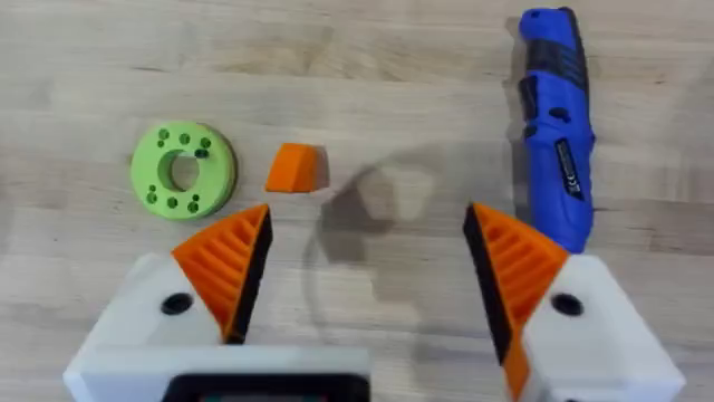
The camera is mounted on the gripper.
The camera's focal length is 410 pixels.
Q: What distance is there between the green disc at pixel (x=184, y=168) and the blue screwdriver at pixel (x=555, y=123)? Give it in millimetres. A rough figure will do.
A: Taking depth into account, the green disc at pixel (x=184, y=168) and the blue screwdriver at pixel (x=555, y=123) are 323 mm apart.
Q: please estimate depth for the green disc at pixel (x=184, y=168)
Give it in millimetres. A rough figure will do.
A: Measured from the camera, the green disc at pixel (x=184, y=168) is 378 mm away.
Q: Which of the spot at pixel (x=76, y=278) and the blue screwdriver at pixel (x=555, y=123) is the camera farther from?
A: Given the spot at pixel (x=76, y=278) and the blue screwdriver at pixel (x=555, y=123), the farther one from the lens is the spot at pixel (x=76, y=278).
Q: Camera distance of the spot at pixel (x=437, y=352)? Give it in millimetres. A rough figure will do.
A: Looking through the camera, the spot at pixel (x=437, y=352) is about 370 mm away.
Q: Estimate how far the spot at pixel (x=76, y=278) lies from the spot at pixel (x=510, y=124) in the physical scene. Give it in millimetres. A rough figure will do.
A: The distance of the spot at pixel (x=510, y=124) from the spot at pixel (x=76, y=278) is about 428 mm.
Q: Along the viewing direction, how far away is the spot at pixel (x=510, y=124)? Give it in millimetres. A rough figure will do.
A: The spot at pixel (x=510, y=124) has a depth from the camera of 362 mm.
